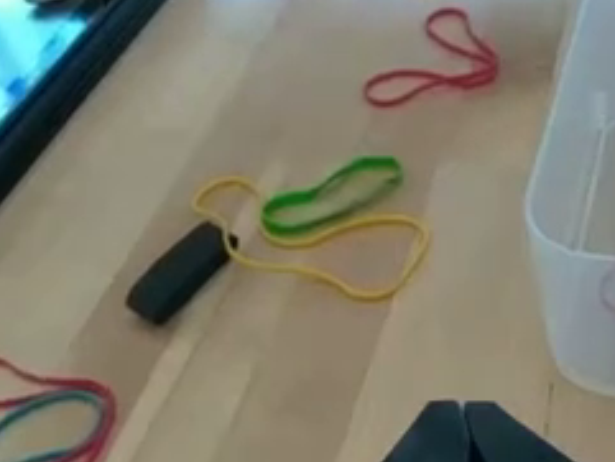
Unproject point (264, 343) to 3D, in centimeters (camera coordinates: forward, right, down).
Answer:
(35.9, -1.8, 4.9)

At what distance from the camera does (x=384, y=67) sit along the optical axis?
49.9 cm

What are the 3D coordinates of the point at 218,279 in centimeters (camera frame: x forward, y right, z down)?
(39.5, -4.2, 2.4)

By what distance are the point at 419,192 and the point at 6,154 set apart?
0.242 meters

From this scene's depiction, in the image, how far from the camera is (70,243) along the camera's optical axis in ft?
1.437

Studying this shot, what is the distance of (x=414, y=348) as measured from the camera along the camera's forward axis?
0.339 m

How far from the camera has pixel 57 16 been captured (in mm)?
2825

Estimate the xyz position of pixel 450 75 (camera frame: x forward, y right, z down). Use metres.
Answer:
(0.478, 0.083, -0.089)

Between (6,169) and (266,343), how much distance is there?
0.216 m

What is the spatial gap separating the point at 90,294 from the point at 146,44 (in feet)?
0.769

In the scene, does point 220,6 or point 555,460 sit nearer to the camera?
point 555,460

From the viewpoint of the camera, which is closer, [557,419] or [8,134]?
[557,419]

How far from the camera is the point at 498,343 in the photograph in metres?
0.332

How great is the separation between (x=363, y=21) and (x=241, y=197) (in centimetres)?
17.5

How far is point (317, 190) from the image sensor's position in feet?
1.390

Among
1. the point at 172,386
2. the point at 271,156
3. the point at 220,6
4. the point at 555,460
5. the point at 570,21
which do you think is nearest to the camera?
the point at 555,460

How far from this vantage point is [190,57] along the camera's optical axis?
556 mm

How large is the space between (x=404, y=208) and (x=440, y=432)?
0.316m

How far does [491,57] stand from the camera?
48.3cm

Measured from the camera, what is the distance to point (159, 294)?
37.8 cm

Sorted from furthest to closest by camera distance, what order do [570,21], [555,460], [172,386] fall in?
[570,21]
[172,386]
[555,460]

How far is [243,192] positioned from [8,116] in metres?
0.169

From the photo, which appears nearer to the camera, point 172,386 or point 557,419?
point 557,419
